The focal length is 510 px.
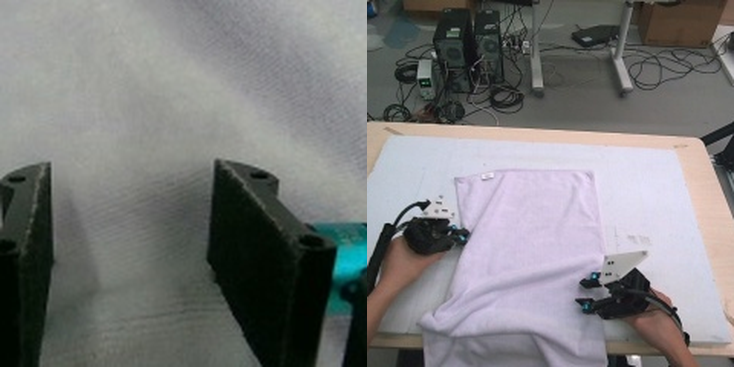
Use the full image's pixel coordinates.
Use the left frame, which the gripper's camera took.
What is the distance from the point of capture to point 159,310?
0.104 meters

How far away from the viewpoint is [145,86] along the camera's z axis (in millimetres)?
131

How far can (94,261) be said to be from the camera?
105mm

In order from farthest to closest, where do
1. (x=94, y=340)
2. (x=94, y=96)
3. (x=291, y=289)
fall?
(x=94, y=96)
(x=94, y=340)
(x=291, y=289)

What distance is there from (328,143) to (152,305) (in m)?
0.059

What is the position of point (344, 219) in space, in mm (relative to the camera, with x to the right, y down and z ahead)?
(30, 7, 105)

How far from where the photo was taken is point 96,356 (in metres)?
0.102

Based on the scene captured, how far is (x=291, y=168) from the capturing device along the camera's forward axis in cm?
12.3

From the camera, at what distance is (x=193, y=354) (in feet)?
0.328

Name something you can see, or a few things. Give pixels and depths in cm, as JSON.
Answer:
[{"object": "towel", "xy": [112, 22], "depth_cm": 14.0}]

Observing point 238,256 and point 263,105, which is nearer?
point 238,256

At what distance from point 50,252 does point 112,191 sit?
0.099 feet

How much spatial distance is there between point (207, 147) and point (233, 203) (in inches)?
1.47

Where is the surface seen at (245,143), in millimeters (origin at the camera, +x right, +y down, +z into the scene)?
(14, -10, 126)

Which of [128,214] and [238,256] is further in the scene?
[128,214]

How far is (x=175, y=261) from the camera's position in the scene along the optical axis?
102 millimetres

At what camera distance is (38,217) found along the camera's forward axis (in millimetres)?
80

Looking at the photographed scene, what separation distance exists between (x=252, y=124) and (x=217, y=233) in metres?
0.043
